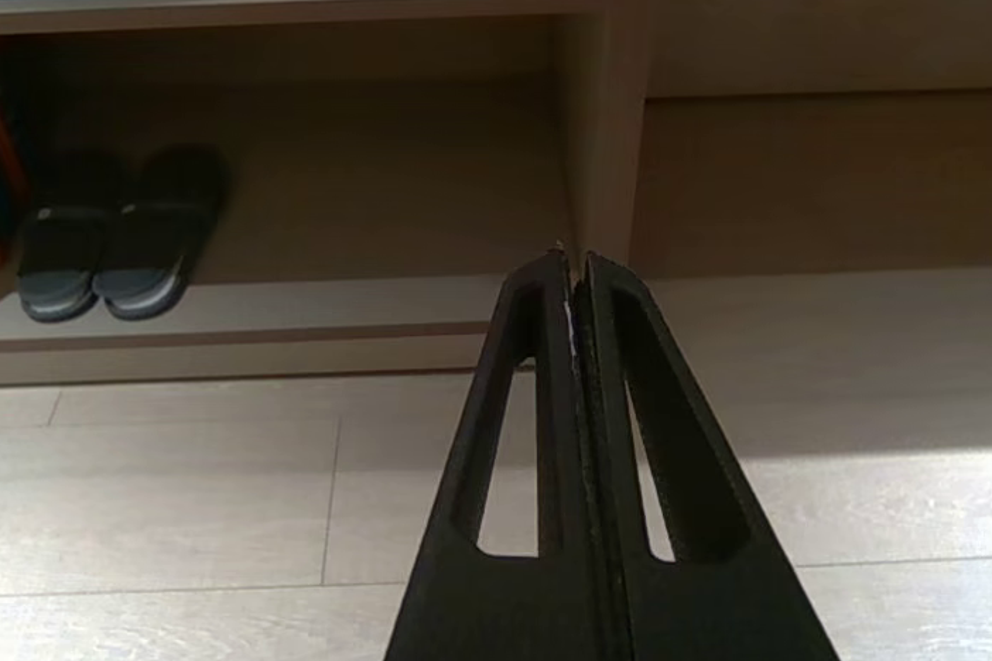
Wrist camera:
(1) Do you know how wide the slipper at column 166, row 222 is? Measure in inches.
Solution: 4.1 in
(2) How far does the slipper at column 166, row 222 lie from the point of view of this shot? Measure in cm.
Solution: 102.8 cm
